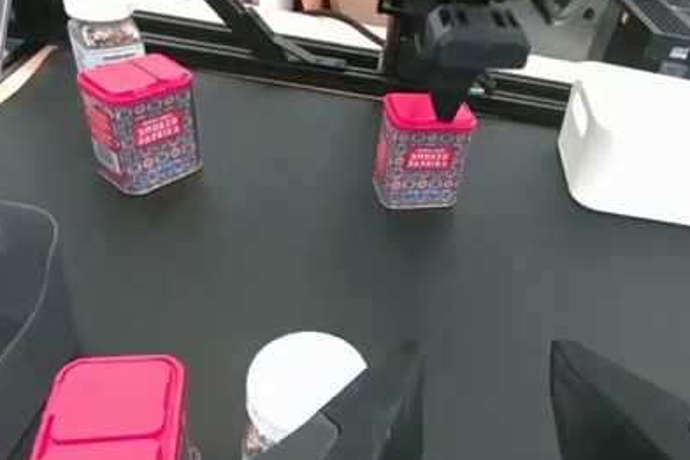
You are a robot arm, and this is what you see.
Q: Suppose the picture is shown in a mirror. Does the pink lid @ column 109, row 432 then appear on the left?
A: No.
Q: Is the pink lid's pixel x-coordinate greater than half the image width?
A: No.
